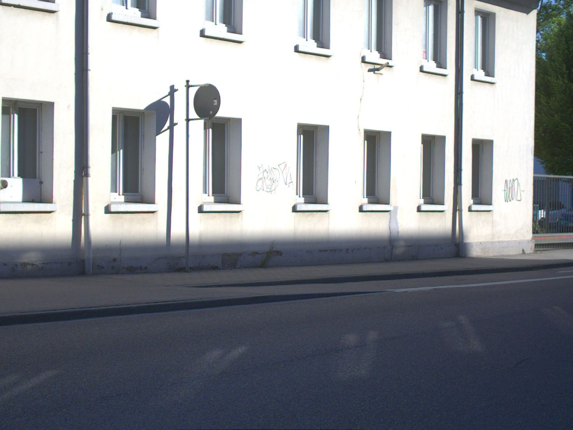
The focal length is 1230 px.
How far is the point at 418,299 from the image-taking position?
17883 mm

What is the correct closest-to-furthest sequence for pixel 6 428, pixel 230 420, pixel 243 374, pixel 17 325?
pixel 6 428 < pixel 230 420 < pixel 243 374 < pixel 17 325

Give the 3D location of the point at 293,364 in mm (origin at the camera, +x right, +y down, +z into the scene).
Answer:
(59, 1352, 11148)

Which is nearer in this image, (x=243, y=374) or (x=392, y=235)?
(x=243, y=374)

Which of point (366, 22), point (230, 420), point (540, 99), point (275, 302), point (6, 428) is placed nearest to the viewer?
point (6, 428)

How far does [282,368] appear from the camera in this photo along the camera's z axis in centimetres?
1086

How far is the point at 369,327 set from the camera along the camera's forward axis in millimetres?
14493

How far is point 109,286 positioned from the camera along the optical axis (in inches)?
674

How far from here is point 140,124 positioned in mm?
20643

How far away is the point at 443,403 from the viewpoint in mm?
9370

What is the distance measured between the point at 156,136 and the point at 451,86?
915cm

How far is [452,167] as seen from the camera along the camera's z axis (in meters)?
27.7

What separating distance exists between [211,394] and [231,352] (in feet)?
7.61

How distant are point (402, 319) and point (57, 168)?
647 centimetres

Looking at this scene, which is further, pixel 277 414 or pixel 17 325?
pixel 17 325

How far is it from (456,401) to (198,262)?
38.3ft

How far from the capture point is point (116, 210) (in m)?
19.5

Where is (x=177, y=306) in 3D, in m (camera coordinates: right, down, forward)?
(-1.33, 1.11, 15.00)

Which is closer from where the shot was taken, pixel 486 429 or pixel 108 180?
pixel 486 429

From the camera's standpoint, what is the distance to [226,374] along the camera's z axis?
1038 centimetres

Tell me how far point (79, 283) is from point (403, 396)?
29.3 feet

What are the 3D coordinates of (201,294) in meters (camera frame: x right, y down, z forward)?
(-1.15, 1.06, 16.49)

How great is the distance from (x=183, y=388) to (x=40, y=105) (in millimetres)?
9970
